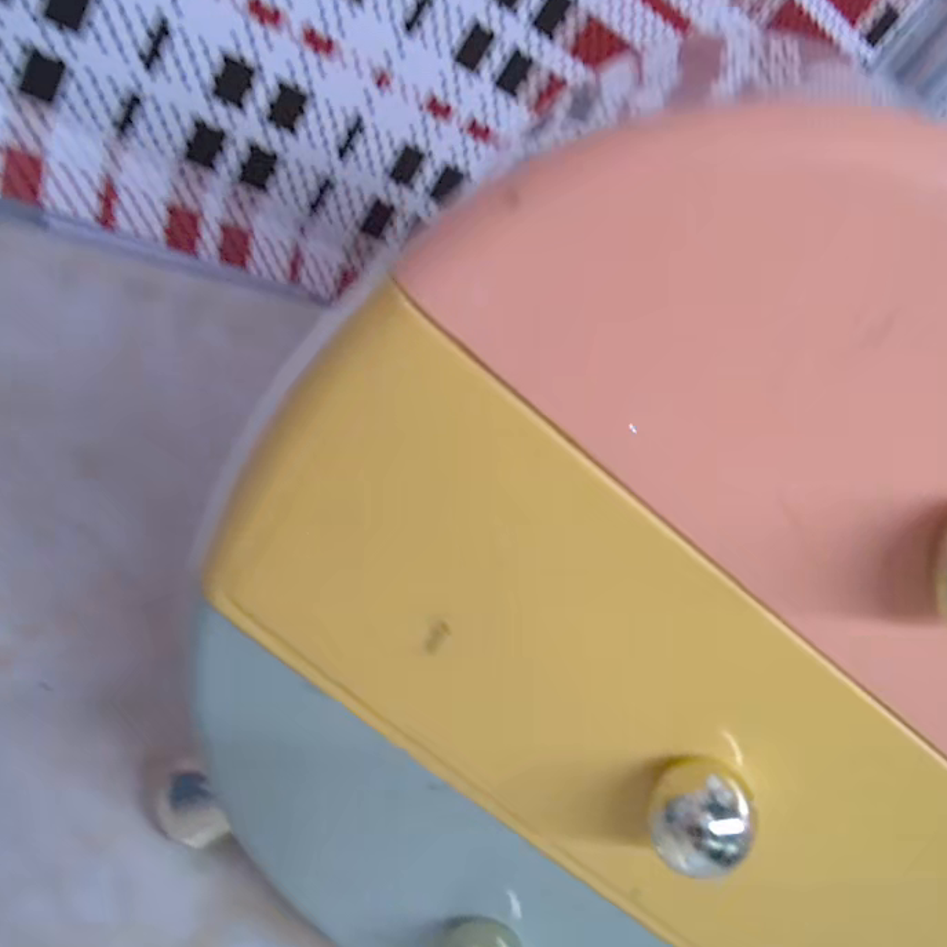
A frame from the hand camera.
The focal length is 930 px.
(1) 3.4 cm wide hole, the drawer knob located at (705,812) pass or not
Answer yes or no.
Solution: yes
